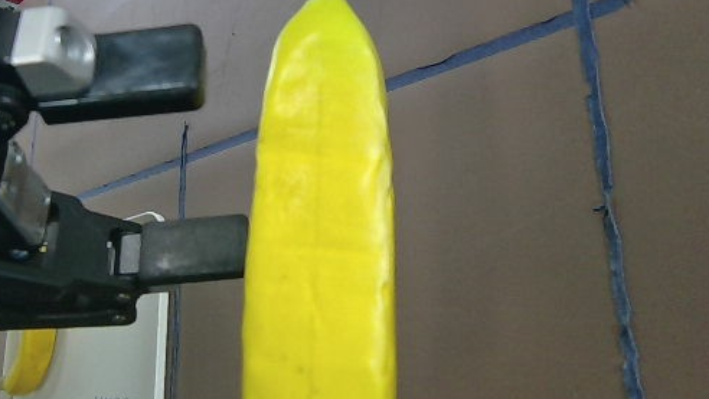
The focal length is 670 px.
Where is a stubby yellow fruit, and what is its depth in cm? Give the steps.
Location: (317, 324)
Endpoints: (248, 249), (394, 249)
Size in the image = 394 - 248 = 146 px
Physical size ~ 2.8 cm
Depth = focal length * physical size / size in the image = 670 * 2.8 / 146 = 12.8 cm
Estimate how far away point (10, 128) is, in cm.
20.6
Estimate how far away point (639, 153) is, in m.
0.342
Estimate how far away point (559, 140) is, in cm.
37.6
